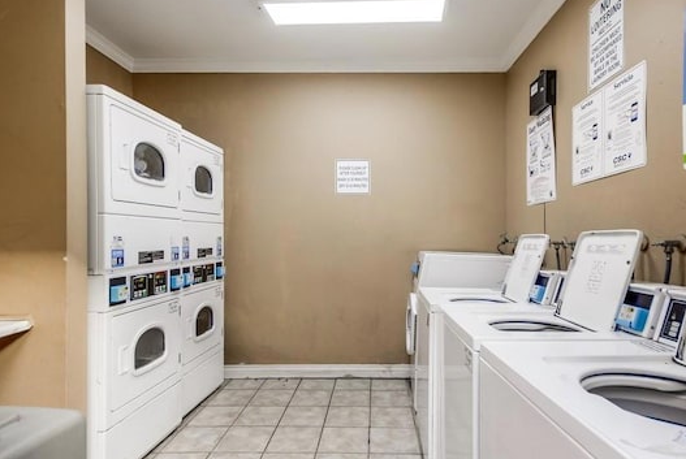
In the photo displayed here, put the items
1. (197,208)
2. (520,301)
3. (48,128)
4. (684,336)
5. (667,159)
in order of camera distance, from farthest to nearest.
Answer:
(197,208), (520,301), (48,128), (667,159), (684,336)

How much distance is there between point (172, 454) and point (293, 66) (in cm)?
296

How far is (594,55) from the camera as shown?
78.8 inches

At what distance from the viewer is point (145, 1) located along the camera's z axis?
2.66 meters

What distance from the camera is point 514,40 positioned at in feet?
9.96

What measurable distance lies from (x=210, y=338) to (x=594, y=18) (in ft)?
10.3

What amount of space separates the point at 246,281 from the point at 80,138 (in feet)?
6.37

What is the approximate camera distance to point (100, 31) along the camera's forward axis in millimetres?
3089

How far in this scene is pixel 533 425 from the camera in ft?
2.68

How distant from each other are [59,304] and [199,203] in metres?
1.24

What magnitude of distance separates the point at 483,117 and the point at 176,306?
2813mm

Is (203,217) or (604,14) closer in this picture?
(604,14)

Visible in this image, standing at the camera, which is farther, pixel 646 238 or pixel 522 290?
pixel 522 290

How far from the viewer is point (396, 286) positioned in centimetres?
353

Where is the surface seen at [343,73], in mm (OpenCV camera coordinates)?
(5, -1354, 3534)

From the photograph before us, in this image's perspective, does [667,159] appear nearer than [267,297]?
Yes

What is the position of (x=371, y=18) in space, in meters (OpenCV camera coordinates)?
(0.20, -1.42, 2.73)

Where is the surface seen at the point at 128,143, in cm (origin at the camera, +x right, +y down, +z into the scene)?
(-109, -44, 214)

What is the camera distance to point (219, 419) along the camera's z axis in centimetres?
280

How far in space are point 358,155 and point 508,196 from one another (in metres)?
1.33

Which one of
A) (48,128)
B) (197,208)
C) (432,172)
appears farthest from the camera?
(432,172)

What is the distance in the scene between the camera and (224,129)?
11.9 ft

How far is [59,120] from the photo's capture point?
71.8 inches
